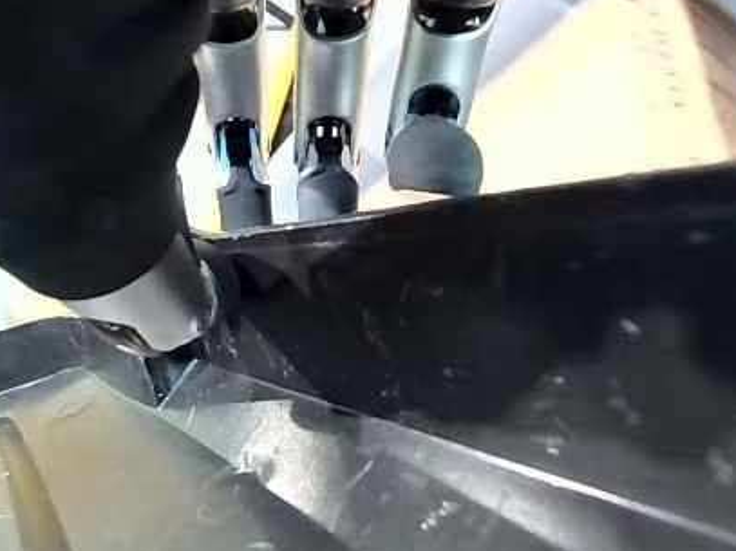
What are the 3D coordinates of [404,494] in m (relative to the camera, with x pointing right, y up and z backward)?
(0.005, -0.032, -0.086)

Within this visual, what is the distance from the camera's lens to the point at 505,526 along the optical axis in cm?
7.7

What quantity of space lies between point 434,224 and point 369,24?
77 millimetres

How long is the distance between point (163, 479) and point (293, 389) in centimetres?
2.9

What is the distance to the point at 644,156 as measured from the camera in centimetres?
17.5

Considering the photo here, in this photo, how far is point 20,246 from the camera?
0.065 metres

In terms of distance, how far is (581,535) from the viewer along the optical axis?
0.074m

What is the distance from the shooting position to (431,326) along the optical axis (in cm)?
8.6

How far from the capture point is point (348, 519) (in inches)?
3.33

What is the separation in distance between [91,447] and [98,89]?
101 millimetres

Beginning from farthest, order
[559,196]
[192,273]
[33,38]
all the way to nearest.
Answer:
[192,273] → [559,196] → [33,38]

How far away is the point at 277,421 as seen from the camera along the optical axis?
11.0 cm

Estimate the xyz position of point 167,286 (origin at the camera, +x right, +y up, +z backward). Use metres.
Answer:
(-0.032, -0.002, -0.089)

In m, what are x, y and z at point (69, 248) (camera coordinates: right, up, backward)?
(-0.037, 0.003, -0.068)

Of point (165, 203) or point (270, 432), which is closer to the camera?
point (165, 203)

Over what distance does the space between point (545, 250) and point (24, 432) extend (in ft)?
0.478

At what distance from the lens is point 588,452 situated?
76 mm

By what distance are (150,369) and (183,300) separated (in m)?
0.059

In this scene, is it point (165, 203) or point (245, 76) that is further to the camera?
point (245, 76)

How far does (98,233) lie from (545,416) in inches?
2.46

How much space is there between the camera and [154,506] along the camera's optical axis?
99 mm

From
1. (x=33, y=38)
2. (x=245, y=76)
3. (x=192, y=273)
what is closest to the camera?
(x=33, y=38)

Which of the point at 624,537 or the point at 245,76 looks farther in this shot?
the point at 245,76
